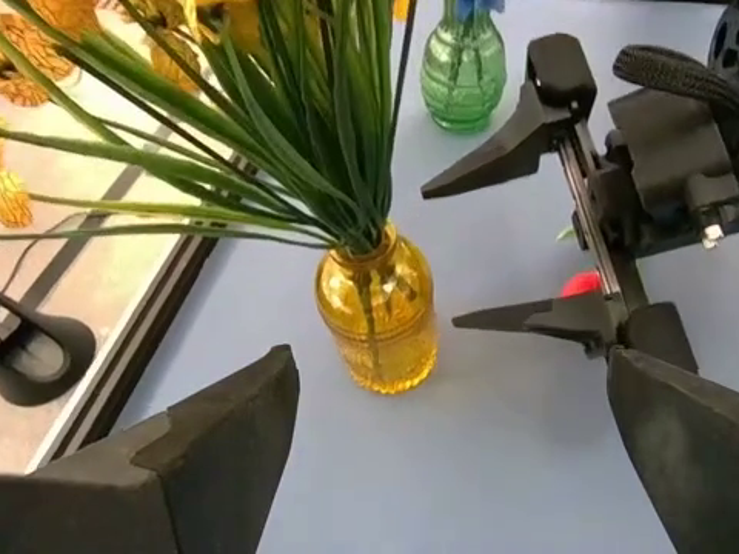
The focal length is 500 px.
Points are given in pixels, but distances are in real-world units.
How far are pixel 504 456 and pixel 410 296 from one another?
0.116 m

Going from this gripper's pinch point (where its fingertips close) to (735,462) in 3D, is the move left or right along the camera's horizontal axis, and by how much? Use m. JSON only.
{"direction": "right", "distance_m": 0.033}

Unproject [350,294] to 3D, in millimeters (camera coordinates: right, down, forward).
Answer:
(-9, 9, 246)

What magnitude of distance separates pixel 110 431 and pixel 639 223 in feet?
1.099

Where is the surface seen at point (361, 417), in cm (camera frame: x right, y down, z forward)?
(-0.5, 8.8, 31.1)

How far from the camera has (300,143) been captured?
165 millimetres

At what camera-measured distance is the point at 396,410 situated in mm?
311

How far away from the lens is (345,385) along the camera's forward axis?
12.81 inches

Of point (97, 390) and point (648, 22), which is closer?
point (97, 390)

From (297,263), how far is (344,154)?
0.736ft

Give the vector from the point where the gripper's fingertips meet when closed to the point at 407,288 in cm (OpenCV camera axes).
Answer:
(0.0, -1.4, 14.3)

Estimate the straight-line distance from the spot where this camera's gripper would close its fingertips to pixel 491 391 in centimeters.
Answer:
21.4

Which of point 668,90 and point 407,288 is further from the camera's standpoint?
point 407,288

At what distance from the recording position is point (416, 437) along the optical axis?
299 millimetres

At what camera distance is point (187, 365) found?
0.350 m

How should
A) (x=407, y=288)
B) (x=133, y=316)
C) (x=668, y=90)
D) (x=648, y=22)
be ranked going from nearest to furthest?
(x=668, y=90), (x=407, y=288), (x=133, y=316), (x=648, y=22)

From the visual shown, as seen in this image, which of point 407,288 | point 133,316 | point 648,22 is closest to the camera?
point 407,288

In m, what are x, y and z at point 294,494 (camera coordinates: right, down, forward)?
(-0.043, 0.127, 0.292)

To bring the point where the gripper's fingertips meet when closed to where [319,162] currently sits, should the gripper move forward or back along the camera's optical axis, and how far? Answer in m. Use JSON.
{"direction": "forward", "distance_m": 0.062}

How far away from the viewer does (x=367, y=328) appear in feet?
0.831

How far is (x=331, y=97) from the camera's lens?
0.509 ft

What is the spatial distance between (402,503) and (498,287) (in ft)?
0.517

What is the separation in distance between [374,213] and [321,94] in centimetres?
5.5

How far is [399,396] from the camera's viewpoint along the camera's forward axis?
316mm

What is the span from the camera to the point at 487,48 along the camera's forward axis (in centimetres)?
38.1

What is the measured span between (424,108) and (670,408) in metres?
0.423

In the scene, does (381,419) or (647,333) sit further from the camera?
(381,419)
